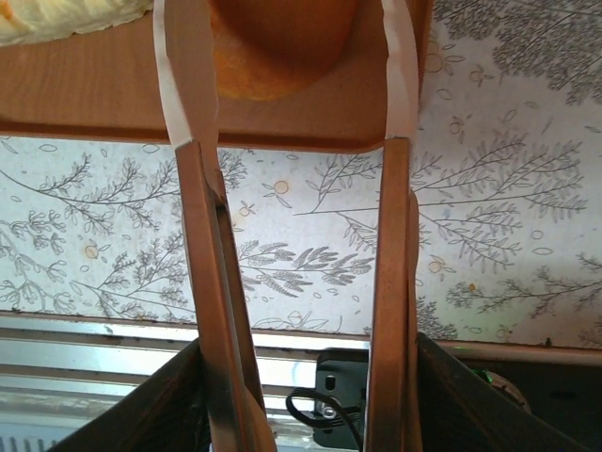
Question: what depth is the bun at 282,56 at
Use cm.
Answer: 18.9 cm

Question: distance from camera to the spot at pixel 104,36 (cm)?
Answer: 20.2 cm

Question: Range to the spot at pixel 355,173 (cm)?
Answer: 21.5 cm

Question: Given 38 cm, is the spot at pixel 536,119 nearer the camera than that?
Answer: Yes

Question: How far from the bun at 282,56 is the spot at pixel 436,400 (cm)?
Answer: 17.4 cm

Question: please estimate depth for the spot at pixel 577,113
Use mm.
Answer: 198 mm

